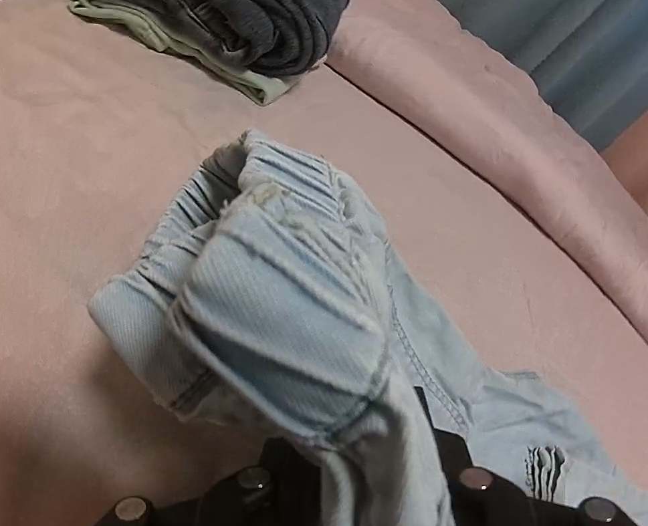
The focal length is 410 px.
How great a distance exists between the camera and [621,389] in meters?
0.388

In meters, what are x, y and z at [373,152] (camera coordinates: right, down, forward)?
(0.046, -0.106, 0.384)

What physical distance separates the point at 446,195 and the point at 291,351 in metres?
0.383

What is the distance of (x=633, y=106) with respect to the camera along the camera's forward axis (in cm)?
99.3

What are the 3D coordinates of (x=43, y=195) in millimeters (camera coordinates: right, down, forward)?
(-136, -35, 163)

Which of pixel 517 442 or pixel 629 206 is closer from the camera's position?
pixel 517 442

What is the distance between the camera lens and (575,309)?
0.438m

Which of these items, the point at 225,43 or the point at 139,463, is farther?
the point at 225,43

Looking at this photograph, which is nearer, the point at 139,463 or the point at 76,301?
the point at 139,463

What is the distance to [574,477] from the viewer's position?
21.6 cm

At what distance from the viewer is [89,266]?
6.23 inches

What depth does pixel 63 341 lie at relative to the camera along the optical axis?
13.3 cm

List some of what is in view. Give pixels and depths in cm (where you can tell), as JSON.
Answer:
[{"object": "bed", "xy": [2, 233]}, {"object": "pants", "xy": [302, 341], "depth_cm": 7.0}]

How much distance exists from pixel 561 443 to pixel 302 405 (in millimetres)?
248

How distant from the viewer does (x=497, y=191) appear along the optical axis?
532mm

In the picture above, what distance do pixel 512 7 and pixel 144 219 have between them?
49.06 inches

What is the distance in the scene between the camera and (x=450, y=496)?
71mm

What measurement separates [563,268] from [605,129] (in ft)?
3.074
